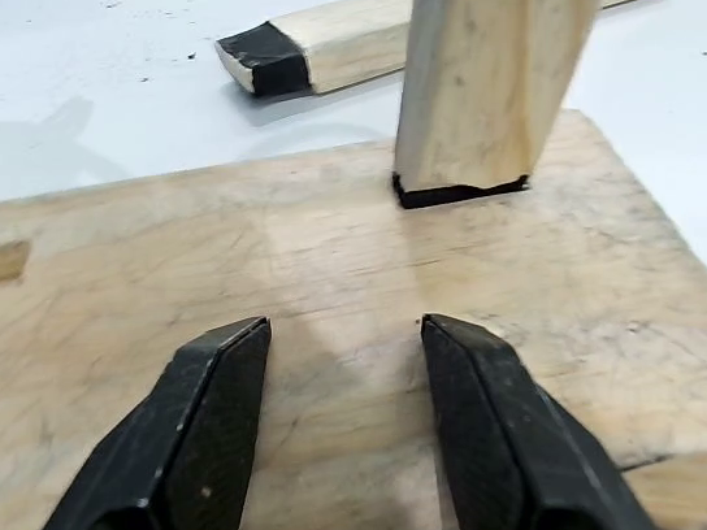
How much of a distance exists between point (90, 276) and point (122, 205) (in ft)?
0.09

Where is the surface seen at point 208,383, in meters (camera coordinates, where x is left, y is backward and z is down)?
(0.024, -0.065, 0.020)

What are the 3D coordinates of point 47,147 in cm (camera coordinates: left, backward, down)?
(12.4, -16.5, -4.7)

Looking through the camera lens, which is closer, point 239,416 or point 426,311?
point 239,416

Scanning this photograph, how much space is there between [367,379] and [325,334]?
1.7 centimetres

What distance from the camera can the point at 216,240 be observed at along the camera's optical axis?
120mm

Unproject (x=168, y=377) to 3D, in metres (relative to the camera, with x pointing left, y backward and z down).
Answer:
(0.032, -0.066, 0.019)

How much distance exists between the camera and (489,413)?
59mm

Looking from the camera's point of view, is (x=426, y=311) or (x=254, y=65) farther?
(x=254, y=65)

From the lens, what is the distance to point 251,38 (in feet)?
0.59

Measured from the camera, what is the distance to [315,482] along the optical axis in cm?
8.2

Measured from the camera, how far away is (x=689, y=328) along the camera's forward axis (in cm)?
9.8

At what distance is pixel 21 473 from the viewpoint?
8.1 cm

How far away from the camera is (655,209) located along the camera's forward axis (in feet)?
0.40

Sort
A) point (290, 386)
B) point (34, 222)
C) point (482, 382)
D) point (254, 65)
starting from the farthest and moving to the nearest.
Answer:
point (254, 65)
point (34, 222)
point (290, 386)
point (482, 382)

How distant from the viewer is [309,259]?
116mm

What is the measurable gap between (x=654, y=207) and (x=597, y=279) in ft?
0.11

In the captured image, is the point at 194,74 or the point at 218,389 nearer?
the point at 218,389

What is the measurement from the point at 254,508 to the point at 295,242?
7.1 cm

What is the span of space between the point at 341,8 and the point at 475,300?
154 millimetres

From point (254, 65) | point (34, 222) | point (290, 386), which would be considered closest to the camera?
point (290, 386)

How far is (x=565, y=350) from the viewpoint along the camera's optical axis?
9.7 cm

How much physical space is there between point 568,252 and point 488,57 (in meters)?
0.06
